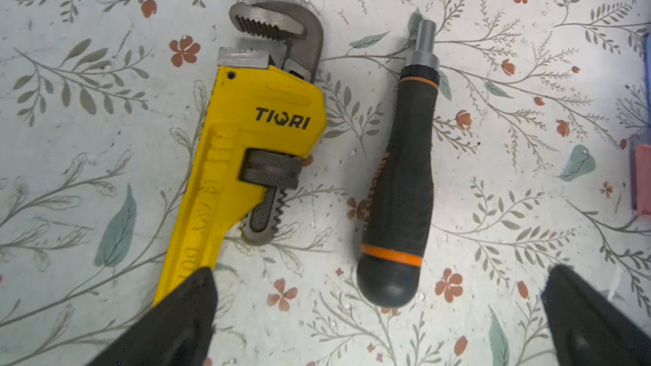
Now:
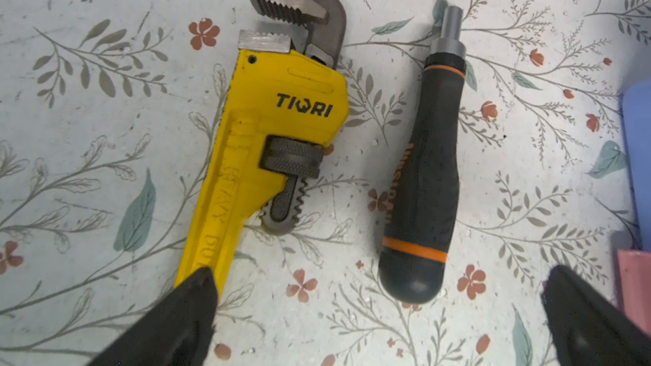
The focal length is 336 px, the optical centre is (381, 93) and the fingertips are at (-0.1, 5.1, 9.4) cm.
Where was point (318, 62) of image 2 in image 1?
[296, 77]
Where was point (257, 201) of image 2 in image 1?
[237, 213]
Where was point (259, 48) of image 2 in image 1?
[238, 64]
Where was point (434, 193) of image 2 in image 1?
[408, 199]
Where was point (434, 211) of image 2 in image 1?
[408, 217]
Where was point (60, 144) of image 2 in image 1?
[40, 162]
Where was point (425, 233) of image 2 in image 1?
[399, 238]
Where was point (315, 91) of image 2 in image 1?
[293, 105]
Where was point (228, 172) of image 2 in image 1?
[208, 185]
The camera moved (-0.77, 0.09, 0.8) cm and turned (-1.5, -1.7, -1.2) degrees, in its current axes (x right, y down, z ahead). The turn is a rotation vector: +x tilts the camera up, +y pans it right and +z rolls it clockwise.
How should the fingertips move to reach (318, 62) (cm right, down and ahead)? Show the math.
Match in image 1: (296, 77)
Lens distortion: small
Without the rotation = (296, 77) rotated by (1.5, 1.7, 1.2) degrees = (307, 67)
Disparity in x = 307 - 318 = -11 px
Pixels from centre = 307 - 381 = -74 px
Depth = (focal length · move right - pixels from centre · move ahead) / disparity = (336 · (-0.77) - (-74) · 0.8) / (-11) = (-258.72 - (-59.2)) / (-11) = -199.52 / (-11) = 18.1 cm
Right of the camera = (x - centre x) · depth / focal length = (318 - 381) · 18.1 / 336 = -3.4 cm
Down from the camera = (y - centre y) · depth / focal length = (62 - 93) · 18.1 / 336 = -1.7 cm
Offset = (right, down, depth) - fingertips = (-3.4, -1.7, 18.1) - (-0.1, 5.1, 9.4) = (-3.3, -6.8, 8.7) cm
Between the fingers? no
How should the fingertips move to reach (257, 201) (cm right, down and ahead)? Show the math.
Match in image 1: (237, 213)
Lens distortion: small
Without the rotation = (237, 213) rotated by (1.5, 1.7, 1.2) degrees = (248, 199)
Disparity in x = 248 - 257 = -9 px, too small to triangulate
Depth ≈ 15.6 cm
Right of the camera ≈ -5.8 cm
Down from the camera ≈ 4.7 cm
Offset = (right, down, depth) - fingertips = (-5.8, 4.7, 15.6) - (-0.1, 5.1, 9.4) = (-5.7, -0.4, 6.2) cm
Between the fingers? no
